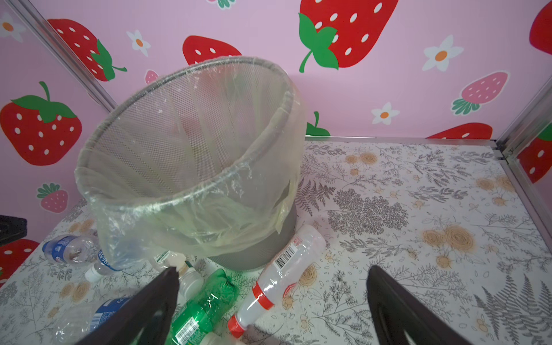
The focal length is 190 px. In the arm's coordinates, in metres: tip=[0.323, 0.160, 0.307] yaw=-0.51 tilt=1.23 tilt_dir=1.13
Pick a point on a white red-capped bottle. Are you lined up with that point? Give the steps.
White red-capped bottle: at (282, 272)
Spot straight below the gripper: (306, 336)
Gap right in the picture ≈ -0.026 m
Gap up in the picture ≈ 0.074 m
Picture right, in the arm's axes = (cos(yaw), sin(yaw)) = (cos(-0.51), sin(-0.51)) = (0.873, -0.488)
Picture up, in the arm's axes = (-sin(yaw), cos(yaw)) = (0.488, 0.873)
Move = gap right × picture right + gap up × picture up = -0.026 × (0.873, -0.488) + 0.074 × (0.488, 0.873) = (0.013, 0.077) m
Goal = tip + move = (0.323, 0.160) + (0.013, 0.077) = (0.336, 0.237) m
Distance to move = √(0.013² + 0.077²) = 0.078 m
Lined up (within 0.02 m)? 0.078 ≥ 0.02, so no
